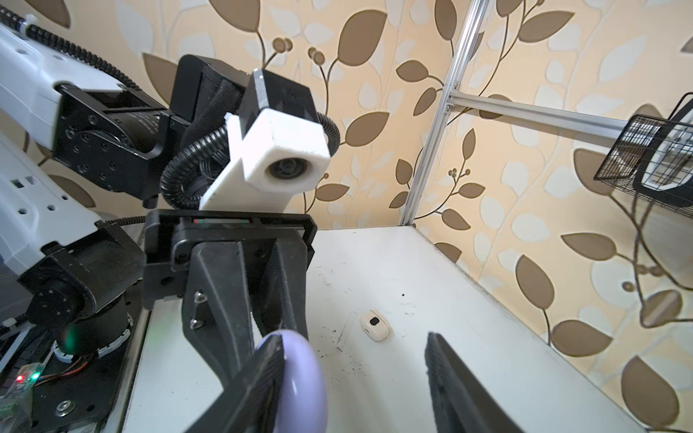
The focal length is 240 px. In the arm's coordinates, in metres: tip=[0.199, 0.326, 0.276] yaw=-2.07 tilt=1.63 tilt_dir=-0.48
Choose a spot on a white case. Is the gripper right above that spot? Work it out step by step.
White case: pixel (375, 325)
Spot straight below the gripper: below the picture
Gap right in the picture ≈ 0.101 m
Gap up in the picture ≈ 0.251 m
Picture right, in the arm's axes = (cos(yaw), sin(yaw)) = (cos(-2.07), sin(-2.07)) = (-0.479, -0.878)
Picture up, in the arm's axes = (-sin(yaw), cos(yaw)) = (0.878, -0.479)
Move = gap right * picture right + gap up * picture up = 0.101 * (-0.479, -0.878) + 0.251 * (0.878, -0.479) = (0.172, -0.209) m
Target = tip + move = (0.199, 0.326) + (0.172, -0.209) = (0.371, 0.117) m
Distance to move = sqrt(0.172^2 + (-0.209)^2) = 0.271 m
Lined up (within 0.02 m)? 0.271 >= 0.02, so no
